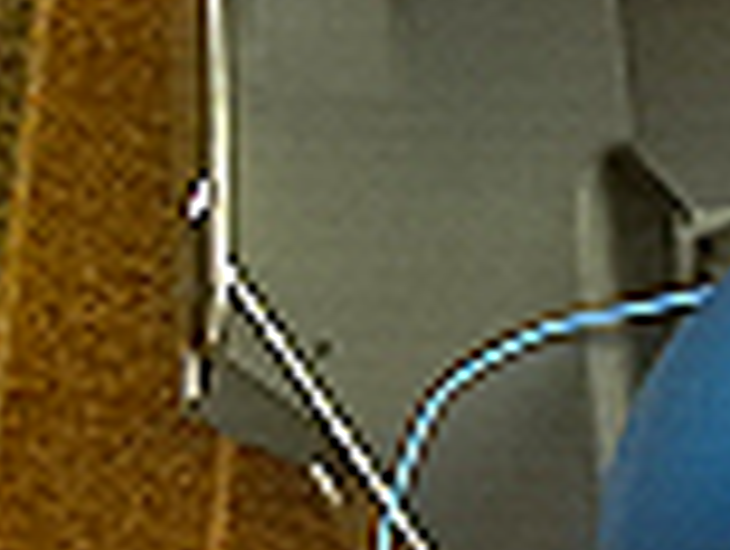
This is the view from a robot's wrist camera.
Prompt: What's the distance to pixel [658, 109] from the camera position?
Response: 479mm.

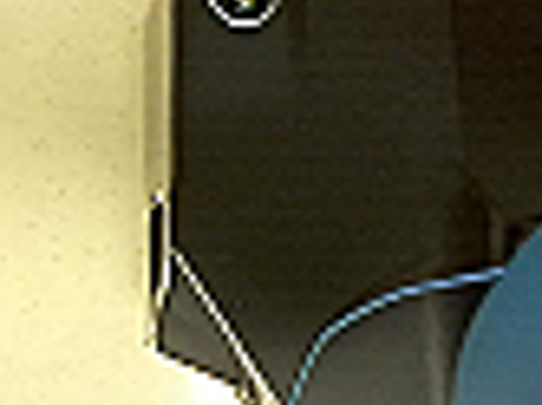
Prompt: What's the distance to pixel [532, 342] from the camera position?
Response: 134mm.

